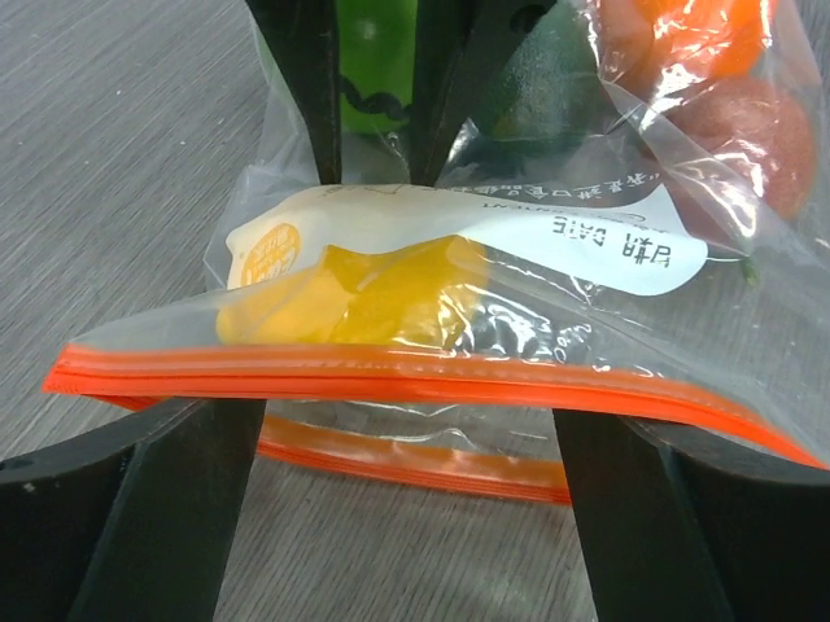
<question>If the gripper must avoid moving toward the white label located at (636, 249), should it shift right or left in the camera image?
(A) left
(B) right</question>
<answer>(A)</answer>
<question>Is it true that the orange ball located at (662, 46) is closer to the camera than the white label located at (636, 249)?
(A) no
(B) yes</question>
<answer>(A)</answer>
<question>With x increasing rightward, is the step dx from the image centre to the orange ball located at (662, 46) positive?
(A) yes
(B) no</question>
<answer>(A)</answer>
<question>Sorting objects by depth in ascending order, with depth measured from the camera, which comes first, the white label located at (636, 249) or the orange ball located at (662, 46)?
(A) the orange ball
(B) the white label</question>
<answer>(B)</answer>
